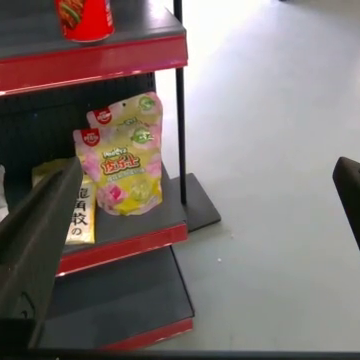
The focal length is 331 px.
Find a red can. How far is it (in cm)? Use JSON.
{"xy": [84, 15], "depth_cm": 39.1}
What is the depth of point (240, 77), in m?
2.348
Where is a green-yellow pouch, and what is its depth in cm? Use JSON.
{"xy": [124, 154], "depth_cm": 68.0}
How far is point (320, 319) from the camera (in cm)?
113.4
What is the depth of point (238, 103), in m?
2.109
